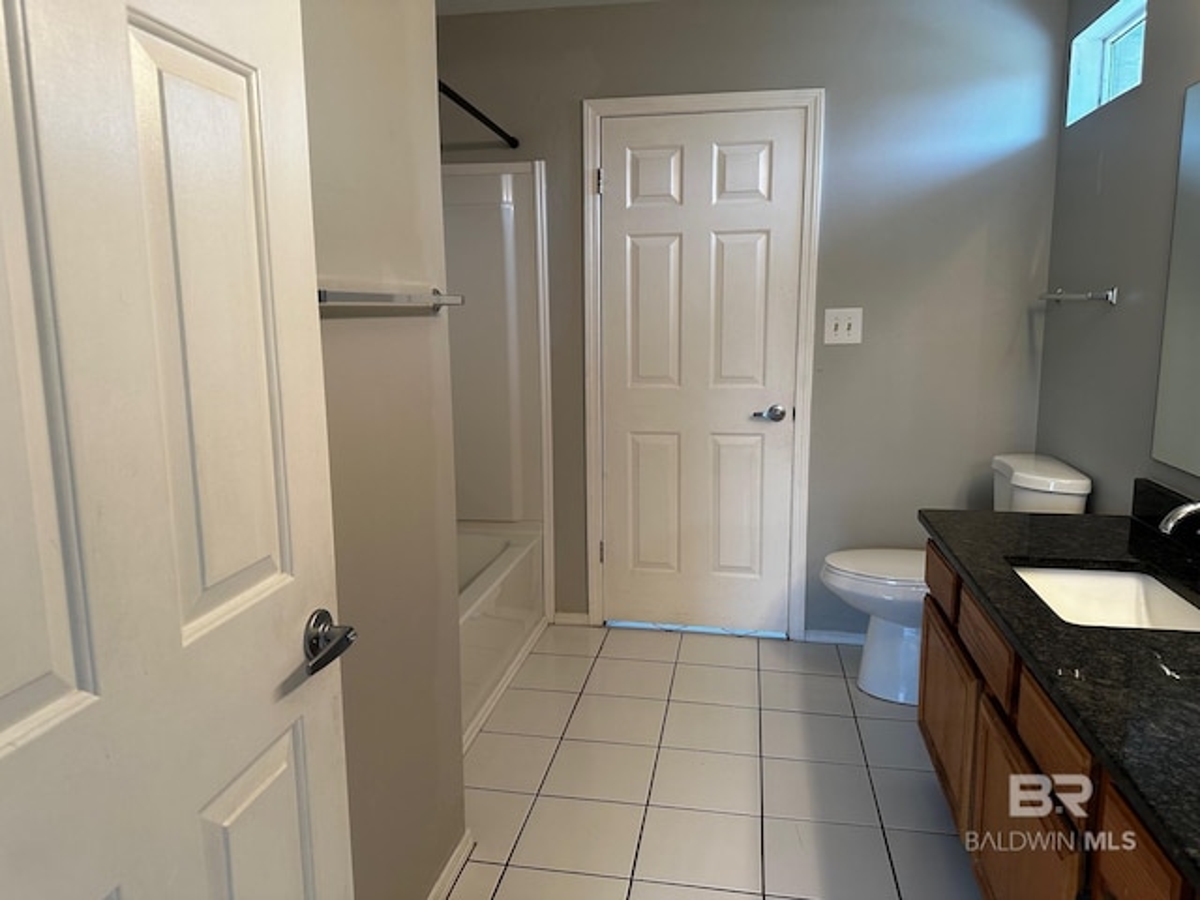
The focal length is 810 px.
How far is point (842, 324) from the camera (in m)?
3.008
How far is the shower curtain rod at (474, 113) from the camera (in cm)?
293.8
